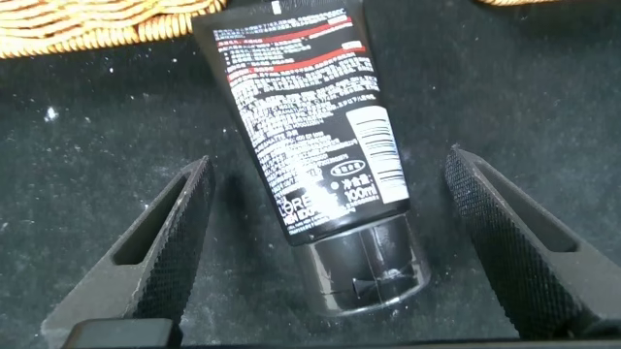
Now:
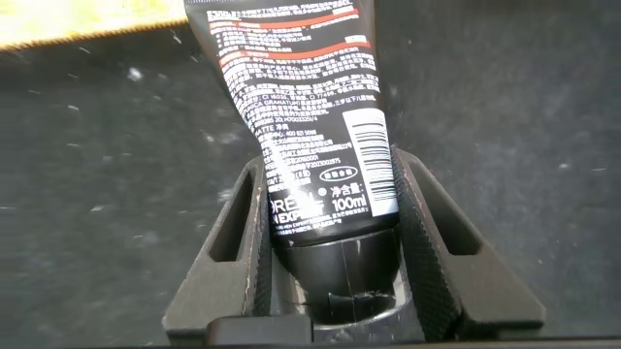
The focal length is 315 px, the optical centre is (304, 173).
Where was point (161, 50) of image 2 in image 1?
[88, 83]
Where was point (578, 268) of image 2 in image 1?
out of view
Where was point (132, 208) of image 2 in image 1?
[30, 298]
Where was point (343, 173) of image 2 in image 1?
moved
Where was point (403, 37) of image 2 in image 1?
[427, 77]
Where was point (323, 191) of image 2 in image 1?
moved
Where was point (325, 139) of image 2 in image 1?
moved
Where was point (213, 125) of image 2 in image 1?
[152, 189]
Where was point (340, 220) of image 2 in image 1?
moved
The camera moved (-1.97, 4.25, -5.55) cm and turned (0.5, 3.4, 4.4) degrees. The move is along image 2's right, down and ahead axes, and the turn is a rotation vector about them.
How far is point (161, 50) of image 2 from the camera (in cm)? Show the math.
Match in image 1: (88, 83)
Lens distortion: small
Without the rotation = (88, 83) rotated by (-0.5, -3.4, -4.4) degrees = (53, 100)
Disparity in x = 53 - 161 = -108 px
Pixels from centre = 53 - 304 = -251 px
Depth = (focal length × move right - pixels from centre × move ahead) / disparity = (315 × (-1.97) - (-251) × (-5.55)) / (-108) = (-620.55 - 1393.05) / (-108) = -2013.6 / (-108) = 18.6 cm
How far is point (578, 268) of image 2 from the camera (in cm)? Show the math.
Match in image 1: out of view, so can't triangulate
Depth by eye ≈ 22.6 cm
